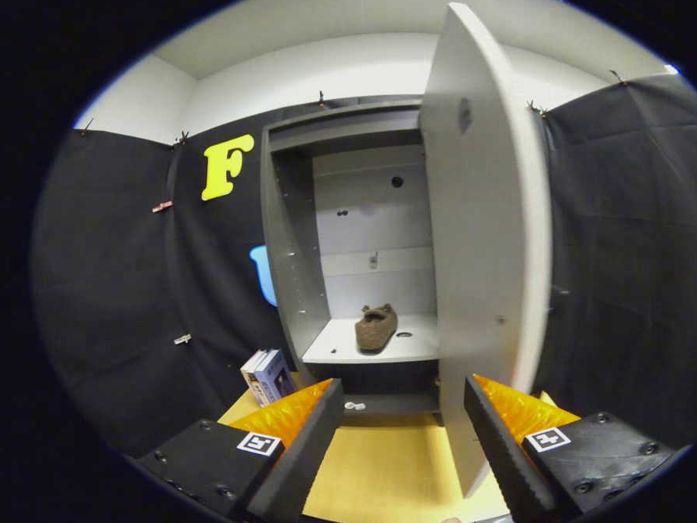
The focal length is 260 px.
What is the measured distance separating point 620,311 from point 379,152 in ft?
3.669

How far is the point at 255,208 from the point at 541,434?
3.754 feet

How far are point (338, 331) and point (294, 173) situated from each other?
52.5cm

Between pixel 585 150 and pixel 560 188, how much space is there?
28.2 cm

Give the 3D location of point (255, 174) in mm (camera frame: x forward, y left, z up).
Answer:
(1026, 428, 435)

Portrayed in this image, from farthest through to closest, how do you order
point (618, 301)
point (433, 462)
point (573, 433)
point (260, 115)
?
point (260, 115) → point (618, 301) → point (433, 462) → point (573, 433)

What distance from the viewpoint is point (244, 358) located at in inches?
44.00

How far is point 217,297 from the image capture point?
3.544ft

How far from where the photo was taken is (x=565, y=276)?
0.889 meters

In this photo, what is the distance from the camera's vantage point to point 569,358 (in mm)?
812

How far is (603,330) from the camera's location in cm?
61.2

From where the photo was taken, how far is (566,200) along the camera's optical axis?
0.841 m

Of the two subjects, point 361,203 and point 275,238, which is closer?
point 275,238

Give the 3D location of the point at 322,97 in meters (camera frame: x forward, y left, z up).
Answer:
(0.961, 0.174, 0.867)

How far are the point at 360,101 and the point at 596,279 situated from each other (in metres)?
1.365

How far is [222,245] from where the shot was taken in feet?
3.476

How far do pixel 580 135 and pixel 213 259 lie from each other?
176.6 centimetres

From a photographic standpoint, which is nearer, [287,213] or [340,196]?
[287,213]

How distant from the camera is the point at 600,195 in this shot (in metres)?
0.613

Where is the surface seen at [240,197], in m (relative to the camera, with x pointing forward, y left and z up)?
(1.037, 0.489, 0.319)

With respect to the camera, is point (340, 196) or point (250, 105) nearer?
point (340, 196)

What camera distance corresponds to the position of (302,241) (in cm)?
69.8

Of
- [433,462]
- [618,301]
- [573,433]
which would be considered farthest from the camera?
[618,301]
